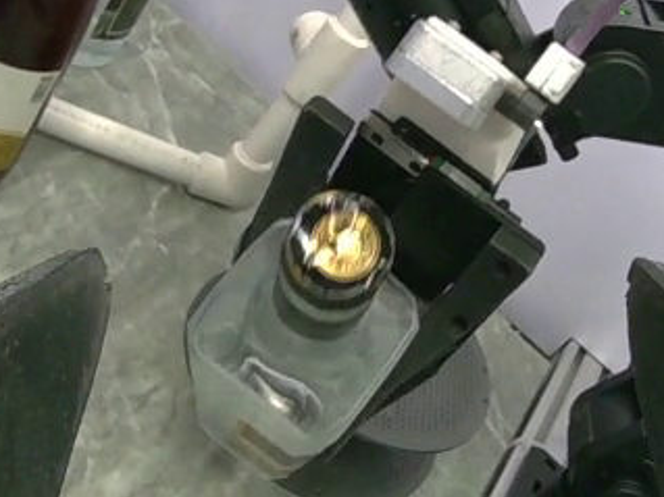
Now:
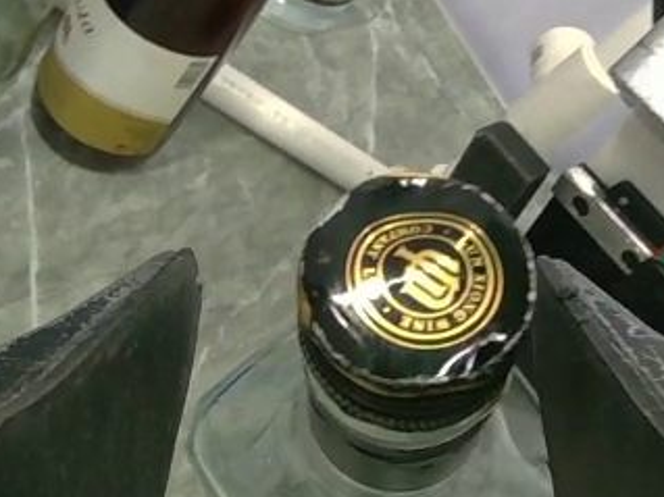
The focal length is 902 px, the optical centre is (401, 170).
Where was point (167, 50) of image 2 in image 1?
[21, 70]
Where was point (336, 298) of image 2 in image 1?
moved
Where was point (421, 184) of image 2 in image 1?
moved
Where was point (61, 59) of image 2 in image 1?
out of view
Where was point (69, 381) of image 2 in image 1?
on the gripper
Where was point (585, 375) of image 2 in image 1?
on the gripper
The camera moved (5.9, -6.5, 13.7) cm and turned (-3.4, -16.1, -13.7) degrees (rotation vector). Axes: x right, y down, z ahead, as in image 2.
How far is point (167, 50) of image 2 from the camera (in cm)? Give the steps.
Match in image 1: (21, 70)
Lens distortion: small
Without the rotation = (21, 70) rotated by (3.4, 16.1, 13.7) degrees = (328, -29)
Shift in x = 328 - 167 = 161 px
Pixels from centre = 328 - 401 = -73 px
Depth = (focal length * move right - pixels from centre * move ahead) / shift = (902 * 5.9 - (-73) * 13.7) / 161 = (5321.8 - (-1000.1)) / 161 = 6321.9 / 161 = 39.3 cm
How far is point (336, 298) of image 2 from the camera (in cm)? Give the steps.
Match in image 1: it moved, so can't triangulate
Depth by eye ≈ 10.8 cm
